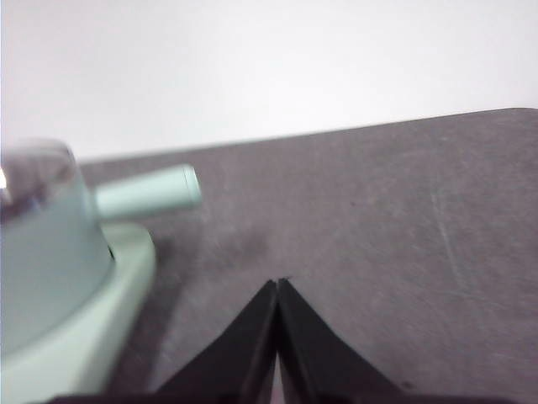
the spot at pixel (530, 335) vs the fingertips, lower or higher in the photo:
lower
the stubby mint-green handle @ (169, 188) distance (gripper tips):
19.0 cm
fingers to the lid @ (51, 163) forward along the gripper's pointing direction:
18.8 cm
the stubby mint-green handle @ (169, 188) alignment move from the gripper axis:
left: 8.2 cm, then down: 2.4 cm
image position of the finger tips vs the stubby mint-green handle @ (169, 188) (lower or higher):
lower
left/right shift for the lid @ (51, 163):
left: 17.8 cm
